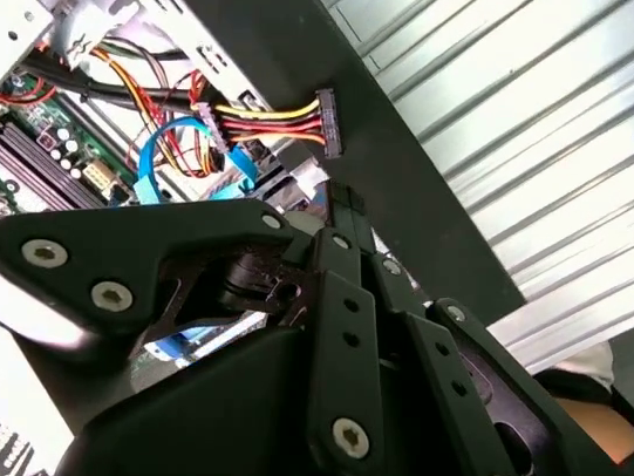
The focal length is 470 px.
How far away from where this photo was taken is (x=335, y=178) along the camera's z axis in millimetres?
188

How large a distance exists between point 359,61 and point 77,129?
252 millimetres

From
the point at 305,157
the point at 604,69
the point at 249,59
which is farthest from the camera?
the point at 604,69

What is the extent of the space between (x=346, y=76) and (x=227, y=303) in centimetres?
9.7

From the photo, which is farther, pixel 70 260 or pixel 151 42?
pixel 151 42

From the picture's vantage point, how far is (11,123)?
32.1 cm

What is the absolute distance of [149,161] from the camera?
0.180m

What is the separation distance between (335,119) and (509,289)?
0.119m

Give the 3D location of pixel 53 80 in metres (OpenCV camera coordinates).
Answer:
(-0.152, -0.091, 0.263)

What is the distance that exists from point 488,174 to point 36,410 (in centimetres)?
36.7

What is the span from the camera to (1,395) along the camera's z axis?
0.072 m

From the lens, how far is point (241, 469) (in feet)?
0.199

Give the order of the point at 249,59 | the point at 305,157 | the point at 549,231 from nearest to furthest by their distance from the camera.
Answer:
1. the point at 249,59
2. the point at 305,157
3. the point at 549,231

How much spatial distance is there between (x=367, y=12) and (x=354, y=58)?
178 millimetres

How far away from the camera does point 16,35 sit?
16.9 cm

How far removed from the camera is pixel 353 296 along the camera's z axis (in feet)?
0.319

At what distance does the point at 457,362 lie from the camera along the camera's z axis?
0.307ft

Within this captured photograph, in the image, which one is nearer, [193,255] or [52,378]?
[52,378]

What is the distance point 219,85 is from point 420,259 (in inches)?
4.40

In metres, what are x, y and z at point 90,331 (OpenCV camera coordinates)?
(-0.033, 0.013, 0.065)

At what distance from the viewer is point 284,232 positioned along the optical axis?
11.6 centimetres

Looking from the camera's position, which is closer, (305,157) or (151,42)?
(305,157)

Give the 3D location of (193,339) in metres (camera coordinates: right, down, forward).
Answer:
(-0.067, 0.055, 0.249)
